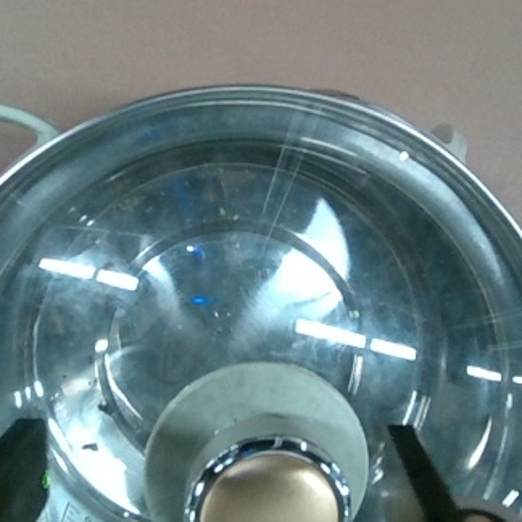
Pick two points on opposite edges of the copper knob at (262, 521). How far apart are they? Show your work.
Actual size ≈ 3.7 cm
Opposite edges: (198, 521), (340, 521)
Apparent size = 340 − 198 = 142 px
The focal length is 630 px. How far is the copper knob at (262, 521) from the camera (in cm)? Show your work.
Distance from the camera = focal length × actual size / apparent size = 630 × 3.7 / 142 = 16.4 cm
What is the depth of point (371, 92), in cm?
35.4
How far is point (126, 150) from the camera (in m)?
0.215
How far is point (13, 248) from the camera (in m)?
0.218
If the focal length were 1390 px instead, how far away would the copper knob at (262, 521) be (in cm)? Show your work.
Distance from the camera = focal length × actual size / apparent size = 1390 × 3.7 / 142 = 36.2 cm
